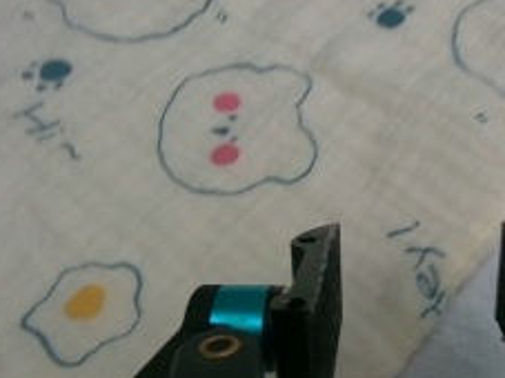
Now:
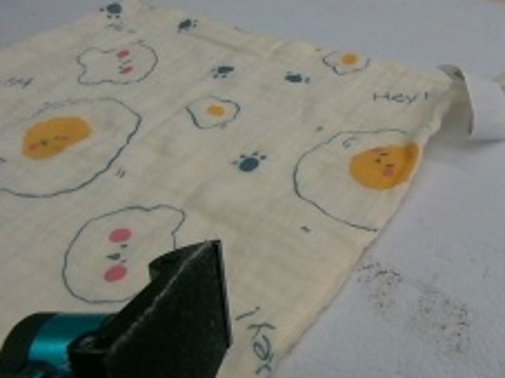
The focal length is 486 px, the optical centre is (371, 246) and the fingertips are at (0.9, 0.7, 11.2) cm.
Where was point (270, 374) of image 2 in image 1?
[438, 320]
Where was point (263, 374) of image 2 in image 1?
[430, 319]
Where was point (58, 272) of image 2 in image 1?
[153, 145]
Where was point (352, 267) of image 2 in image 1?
out of view
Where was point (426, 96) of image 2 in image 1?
out of view
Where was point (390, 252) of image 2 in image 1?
out of view
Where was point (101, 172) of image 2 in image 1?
[197, 13]
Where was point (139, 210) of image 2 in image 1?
[249, 69]
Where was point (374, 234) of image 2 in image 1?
out of view
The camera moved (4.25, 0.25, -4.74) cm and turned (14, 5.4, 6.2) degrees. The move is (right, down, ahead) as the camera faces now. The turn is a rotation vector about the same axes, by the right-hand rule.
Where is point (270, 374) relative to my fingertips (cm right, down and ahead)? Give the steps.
Same point in image 1: (438, 320)
Lens distortion: small
Corrected for the turn = (438, 320) rotated by (-14, -5.4, -6.2) degrees = (409, 441)
Shift in x = 409 - 270 = 139 px
Pixels from centre = 409 - 371 = 38 px
Depth = (focal length * move right - pixels from centre * move ahead) / shift = (486 * 4.25 - 38 * (-4.74)) / 139 = (2065.5 - (-180.12)) / 139 = 2245.62 / 139 = 16.2 cm
Right of the camera = (x - centre x) * depth / focal length = (270 - 371) * 16.2 / 486 = -3.4 cm
Down from the camera = (y - centre y) * depth / focal length = (374 - 246) * 16.2 / 486 = 4.3 cm
From the fingertips = (right, down, depth) - fingertips = (-3.4, 4.3, 16.2) - (0.9, 0.7, 11.2) = (-4.3, 3.6, 5.0) cm
If I closed now, would that point be between the fingertips? no
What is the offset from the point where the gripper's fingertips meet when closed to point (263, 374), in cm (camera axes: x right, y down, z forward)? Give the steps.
Same point in image 1: (430, 319)
Lens distortion: small
Corrected for the turn = (430, 319) rotated by (-14, -5.4, -6.2) degrees = (401, 441)
Shift in x = 401 - 263 = 138 px
Pixels from centre = 401 - 371 = 30 px
Depth = (focal length * move right - pixels from centre * move ahead) / shift = (486 * 4.25 - 30 * (-4.74)) / 138 = (2065.5 - (-142.2)) / 138 = 2207.7 / 138 = 16.0 cm
Right of the camera = (x - centre x) * depth / focal length = (263 - 371) * 16.0 / 486 = -3.6 cm
Down from the camera = (y - centre y) * depth / focal length = (374 - 246) * 16.0 / 486 = 4.2 cm
From the fingertips = (right, down, depth) - fingertips = (-3.6, 4.2, 16.0) - (0.9, 0.7, 11.2) = (-4.5, 3.5, 4.8) cm
If I closed now, would that point be between the fingertips? no
